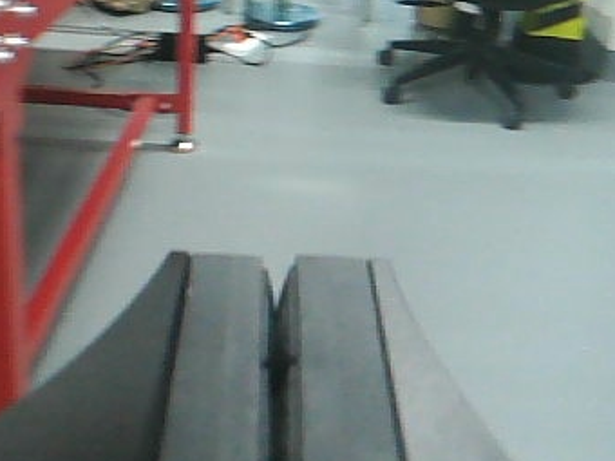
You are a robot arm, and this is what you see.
Question: Depth estimate for the spot at column 185, row 67, please. Answer in a sentence.
Answer: In this image, the depth of the spot at column 185, row 67 is roughly 7.2 feet.

Question: How far away does the spot at column 337, row 384 sit from the point where this was shot? Answer in a sentence.
Answer: From where the picture was taken, the spot at column 337, row 384 is about 0.3 feet away.

Question: Of the spot at column 369, row 62 and the spot at column 151, row 203, which one is farther from the camera? Answer in a sentence.
Answer: Measured from the camera, the farther of the spot at column 151, row 203 and the spot at column 369, row 62 is the spot at column 369, row 62.

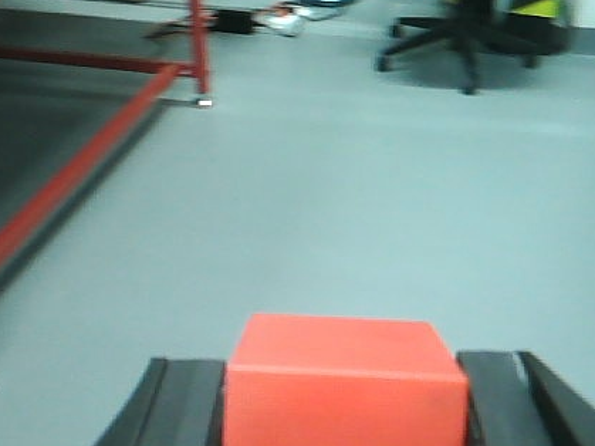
Question: Depth estimate for the spot at column 158, row 411, please. Answer in a sentence.
Answer: In this image, the depth of the spot at column 158, row 411 is roughly 0.3 feet.

Question: How far away does the spot at column 527, row 0 sit from the point where this was shot? Answer in a sentence.
Answer: From where the picture was taken, the spot at column 527, row 0 is about 9.0 feet away.

Question: Of the spot at column 88, row 433 and the spot at column 541, row 391, which one is farther from the camera? Answer in a sentence.
Answer: Measured from the camera, the farther of the spot at column 541, row 391 and the spot at column 88, row 433 is the spot at column 88, row 433.

